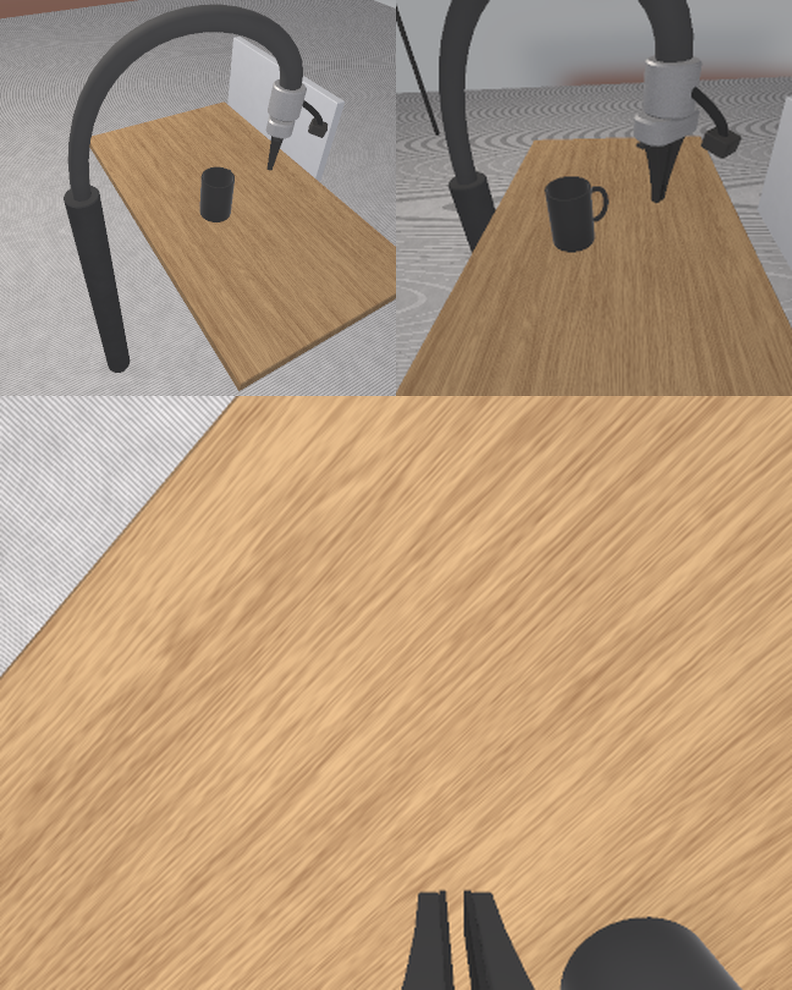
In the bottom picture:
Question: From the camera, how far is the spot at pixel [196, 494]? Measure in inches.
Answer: 7.6 in

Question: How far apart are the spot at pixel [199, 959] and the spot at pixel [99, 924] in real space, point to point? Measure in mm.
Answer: 50 mm

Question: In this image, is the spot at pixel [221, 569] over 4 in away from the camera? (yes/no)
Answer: yes

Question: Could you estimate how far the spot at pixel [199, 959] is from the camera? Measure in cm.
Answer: 24.0 cm

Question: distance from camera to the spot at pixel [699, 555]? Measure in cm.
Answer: 19.3 cm

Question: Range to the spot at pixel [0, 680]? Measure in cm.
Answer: 21.2 cm

